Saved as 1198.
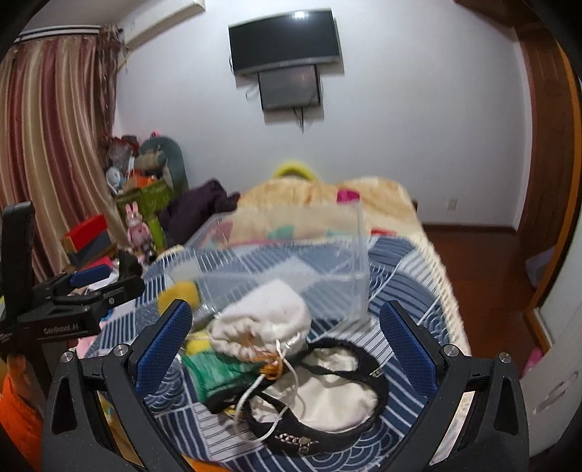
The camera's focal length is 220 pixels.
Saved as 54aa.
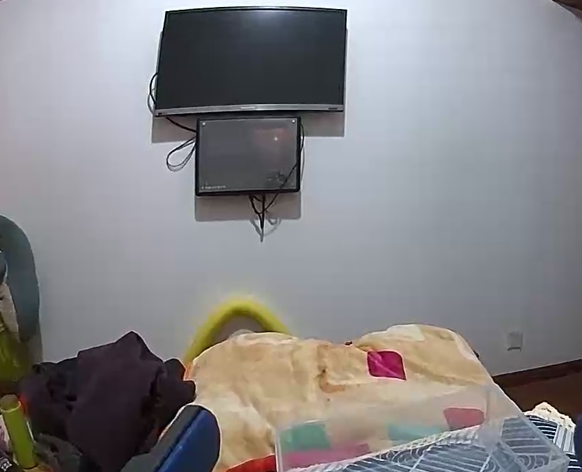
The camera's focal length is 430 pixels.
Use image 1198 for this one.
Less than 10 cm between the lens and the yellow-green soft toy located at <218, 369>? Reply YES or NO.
NO.
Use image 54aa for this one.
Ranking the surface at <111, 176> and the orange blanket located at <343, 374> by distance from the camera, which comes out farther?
surface at <111, 176>
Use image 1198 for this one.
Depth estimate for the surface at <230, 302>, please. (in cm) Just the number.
26.5
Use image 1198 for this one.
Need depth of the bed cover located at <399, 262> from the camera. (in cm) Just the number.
27.4
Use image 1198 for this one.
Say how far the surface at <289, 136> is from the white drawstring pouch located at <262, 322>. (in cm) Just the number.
150.8
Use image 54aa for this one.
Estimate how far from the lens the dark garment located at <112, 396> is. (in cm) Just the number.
73.5
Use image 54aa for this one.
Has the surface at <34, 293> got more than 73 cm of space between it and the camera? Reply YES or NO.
YES.
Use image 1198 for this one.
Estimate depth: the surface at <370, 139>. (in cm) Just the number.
134.1
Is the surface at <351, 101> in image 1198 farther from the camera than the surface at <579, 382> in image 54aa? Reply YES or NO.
NO.
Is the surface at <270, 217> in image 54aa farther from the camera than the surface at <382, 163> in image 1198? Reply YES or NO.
YES.
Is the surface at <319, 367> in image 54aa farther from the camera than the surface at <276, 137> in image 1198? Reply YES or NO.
NO.
